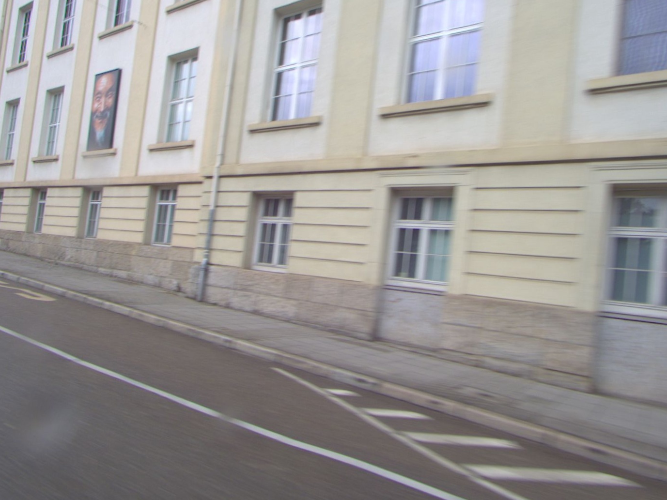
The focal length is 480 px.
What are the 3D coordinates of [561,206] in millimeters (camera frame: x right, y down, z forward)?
(3859, -708, 8197)

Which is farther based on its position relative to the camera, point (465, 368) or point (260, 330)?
point (260, 330)

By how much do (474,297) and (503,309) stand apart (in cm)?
57

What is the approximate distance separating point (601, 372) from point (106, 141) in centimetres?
1760

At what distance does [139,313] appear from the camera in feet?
31.9

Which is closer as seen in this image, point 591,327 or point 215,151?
point 591,327

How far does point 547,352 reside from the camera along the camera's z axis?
7967mm

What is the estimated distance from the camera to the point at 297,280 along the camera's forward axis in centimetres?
1119

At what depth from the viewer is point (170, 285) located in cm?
1481

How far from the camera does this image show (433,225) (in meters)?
9.90

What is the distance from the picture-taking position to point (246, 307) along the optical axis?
12020 mm

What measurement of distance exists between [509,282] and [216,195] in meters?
8.08

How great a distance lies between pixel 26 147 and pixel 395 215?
1991cm

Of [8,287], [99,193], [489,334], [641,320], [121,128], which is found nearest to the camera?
[641,320]

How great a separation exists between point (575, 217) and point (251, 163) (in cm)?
800

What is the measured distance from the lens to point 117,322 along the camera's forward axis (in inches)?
361

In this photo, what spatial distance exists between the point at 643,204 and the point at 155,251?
523 inches

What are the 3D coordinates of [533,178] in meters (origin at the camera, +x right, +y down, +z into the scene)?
(3.51, -1.21, 8.51)

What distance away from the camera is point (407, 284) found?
1010cm

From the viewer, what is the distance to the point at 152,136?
16612mm

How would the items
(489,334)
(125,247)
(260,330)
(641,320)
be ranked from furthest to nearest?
1. (125,247)
2. (260,330)
3. (489,334)
4. (641,320)

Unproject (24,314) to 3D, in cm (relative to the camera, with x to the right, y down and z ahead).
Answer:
(-553, 111, 843)

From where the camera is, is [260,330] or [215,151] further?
[215,151]
